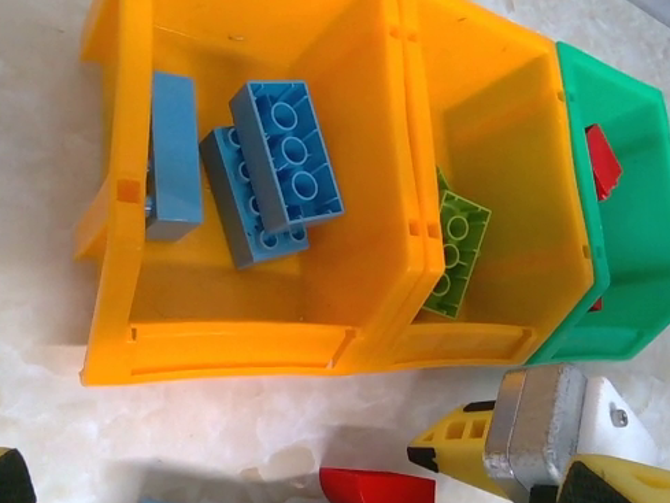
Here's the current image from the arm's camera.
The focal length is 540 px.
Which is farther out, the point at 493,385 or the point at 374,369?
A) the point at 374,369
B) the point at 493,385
B

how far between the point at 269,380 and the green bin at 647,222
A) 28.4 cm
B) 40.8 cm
A

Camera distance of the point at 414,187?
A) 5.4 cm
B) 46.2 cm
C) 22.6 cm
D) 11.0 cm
C

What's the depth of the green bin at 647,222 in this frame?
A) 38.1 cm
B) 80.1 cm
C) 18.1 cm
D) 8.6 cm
A

